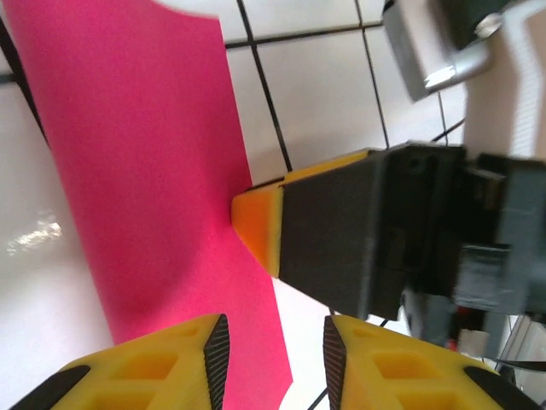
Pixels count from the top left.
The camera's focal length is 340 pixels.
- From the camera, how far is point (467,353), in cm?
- 10.2 cm
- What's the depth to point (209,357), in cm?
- 7.3 cm
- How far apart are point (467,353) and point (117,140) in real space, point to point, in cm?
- 13.6 cm
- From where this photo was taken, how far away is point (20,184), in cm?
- 10.7 cm
